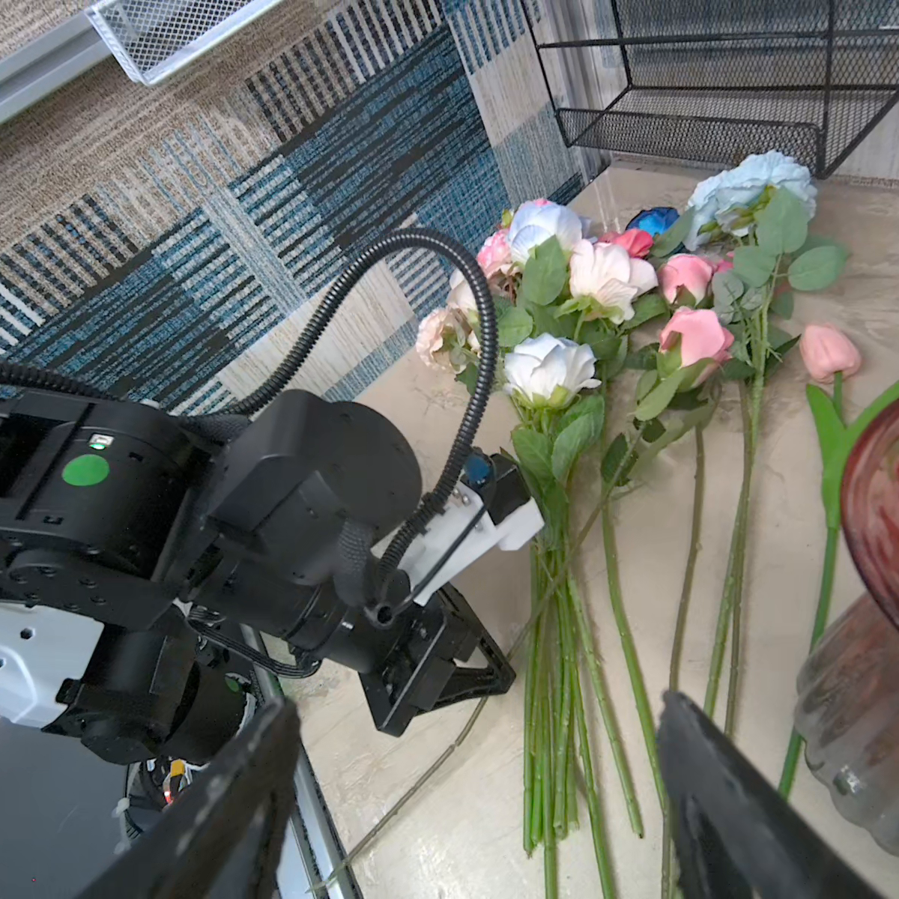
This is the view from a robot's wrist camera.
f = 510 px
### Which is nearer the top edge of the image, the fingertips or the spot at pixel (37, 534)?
the spot at pixel (37, 534)

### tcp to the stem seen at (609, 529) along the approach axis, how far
269 mm

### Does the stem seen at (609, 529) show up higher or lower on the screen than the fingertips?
higher

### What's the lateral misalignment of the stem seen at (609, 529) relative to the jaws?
right: 101 mm

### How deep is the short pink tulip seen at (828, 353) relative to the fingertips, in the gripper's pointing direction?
312 mm

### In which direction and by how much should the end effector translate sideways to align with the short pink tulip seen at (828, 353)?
right: 263 mm

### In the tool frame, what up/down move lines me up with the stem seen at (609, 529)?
down: 146 mm

